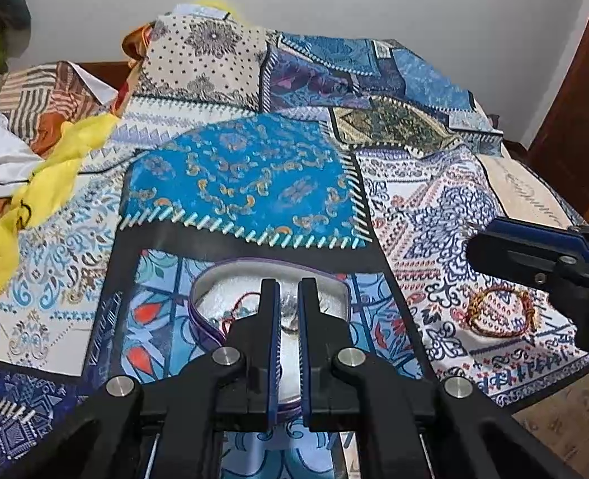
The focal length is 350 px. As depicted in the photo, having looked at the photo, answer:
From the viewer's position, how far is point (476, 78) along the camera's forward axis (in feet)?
5.192

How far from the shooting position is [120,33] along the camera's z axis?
1154 mm

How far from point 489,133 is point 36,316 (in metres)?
0.785

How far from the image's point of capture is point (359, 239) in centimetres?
30.5

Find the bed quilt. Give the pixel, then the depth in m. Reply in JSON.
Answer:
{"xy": [245, 178], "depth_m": 0.319}

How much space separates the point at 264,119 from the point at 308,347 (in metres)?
0.391

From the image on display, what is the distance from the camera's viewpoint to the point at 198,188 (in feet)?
0.921

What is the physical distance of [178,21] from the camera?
51.9cm

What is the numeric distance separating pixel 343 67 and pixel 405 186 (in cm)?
49.5

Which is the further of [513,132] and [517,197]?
[513,132]

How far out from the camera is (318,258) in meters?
0.280

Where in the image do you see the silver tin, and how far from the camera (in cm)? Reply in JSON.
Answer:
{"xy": [234, 285], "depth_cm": 21.8}

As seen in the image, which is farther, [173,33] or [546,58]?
[546,58]

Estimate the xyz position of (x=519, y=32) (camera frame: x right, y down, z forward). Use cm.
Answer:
(128.0, -111.1, 135.4)

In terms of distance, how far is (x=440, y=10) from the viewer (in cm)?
126.7

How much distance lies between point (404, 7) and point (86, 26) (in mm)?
1447

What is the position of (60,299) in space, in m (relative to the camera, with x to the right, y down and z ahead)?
(-0.184, 0.053, 0.224)

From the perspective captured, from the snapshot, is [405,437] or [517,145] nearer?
[405,437]

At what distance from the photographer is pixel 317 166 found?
13.87 inches
